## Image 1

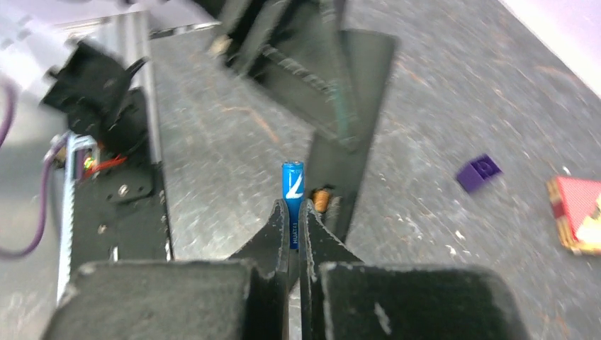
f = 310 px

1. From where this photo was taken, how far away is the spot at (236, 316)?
about 0.031 meters
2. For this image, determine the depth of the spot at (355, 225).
about 0.393 meters
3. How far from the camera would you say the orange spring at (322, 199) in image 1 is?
about 0.196 meters
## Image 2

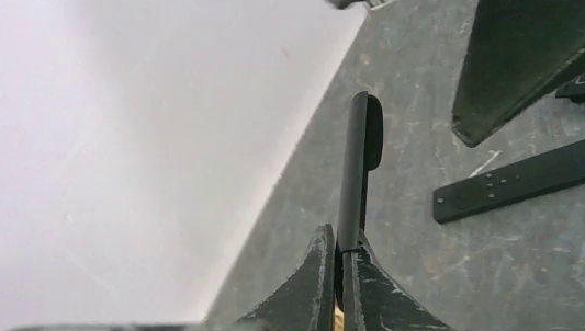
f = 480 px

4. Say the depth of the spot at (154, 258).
about 0.604 meters
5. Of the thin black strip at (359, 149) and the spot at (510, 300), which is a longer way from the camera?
the spot at (510, 300)
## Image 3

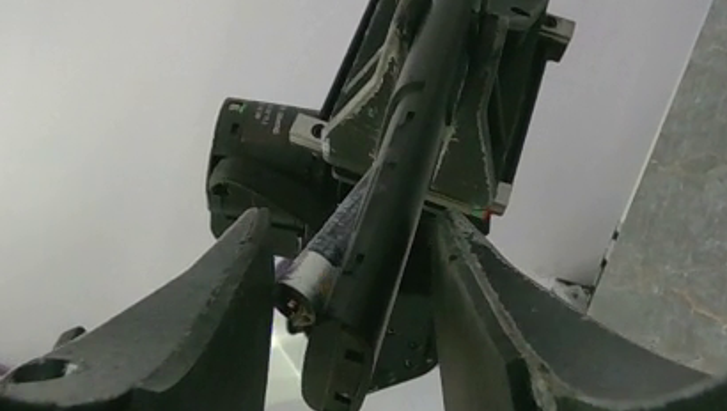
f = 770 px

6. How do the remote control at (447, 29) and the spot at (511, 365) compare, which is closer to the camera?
the spot at (511, 365)
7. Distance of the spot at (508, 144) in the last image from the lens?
about 0.258 meters
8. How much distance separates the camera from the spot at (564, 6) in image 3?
about 0.701 meters
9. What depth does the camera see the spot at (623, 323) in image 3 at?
about 0.642 meters
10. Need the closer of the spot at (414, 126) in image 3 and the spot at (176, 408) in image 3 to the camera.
the spot at (176, 408) in image 3
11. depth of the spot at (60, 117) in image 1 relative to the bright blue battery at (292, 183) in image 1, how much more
about 0.332 meters
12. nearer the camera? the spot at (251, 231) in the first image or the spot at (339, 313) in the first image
the spot at (339, 313) in the first image
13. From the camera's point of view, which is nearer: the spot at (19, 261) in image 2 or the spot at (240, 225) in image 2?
the spot at (19, 261) in image 2
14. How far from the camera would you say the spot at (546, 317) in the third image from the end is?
about 0.343 meters
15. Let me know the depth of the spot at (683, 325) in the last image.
about 0.553 meters
